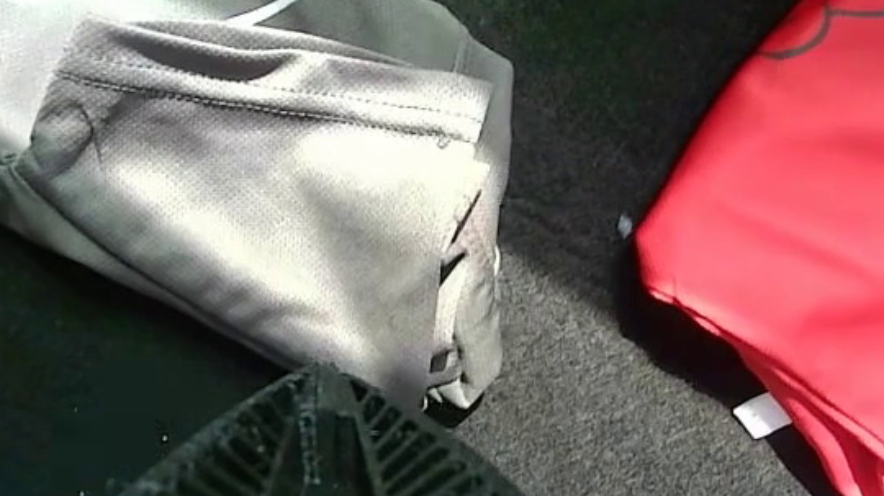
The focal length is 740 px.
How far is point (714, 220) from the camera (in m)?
0.24
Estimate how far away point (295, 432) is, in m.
0.12
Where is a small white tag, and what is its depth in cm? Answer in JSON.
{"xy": [762, 413], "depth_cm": 27.0}
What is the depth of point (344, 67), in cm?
21.2
